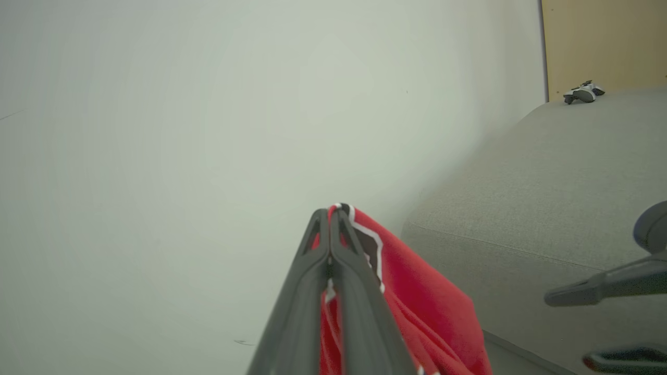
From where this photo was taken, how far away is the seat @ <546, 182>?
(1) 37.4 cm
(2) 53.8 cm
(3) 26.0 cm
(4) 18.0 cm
(2) 53.8 cm
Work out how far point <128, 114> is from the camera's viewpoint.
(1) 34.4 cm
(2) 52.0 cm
(2) 52.0 cm
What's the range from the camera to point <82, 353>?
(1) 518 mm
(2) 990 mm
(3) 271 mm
(1) 518 mm
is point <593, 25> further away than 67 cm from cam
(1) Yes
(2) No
(1) Yes
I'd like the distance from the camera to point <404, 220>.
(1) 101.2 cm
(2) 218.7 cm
(1) 101.2 cm
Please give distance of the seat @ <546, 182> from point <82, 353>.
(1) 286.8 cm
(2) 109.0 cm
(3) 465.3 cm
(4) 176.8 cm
(2) 109.0 cm
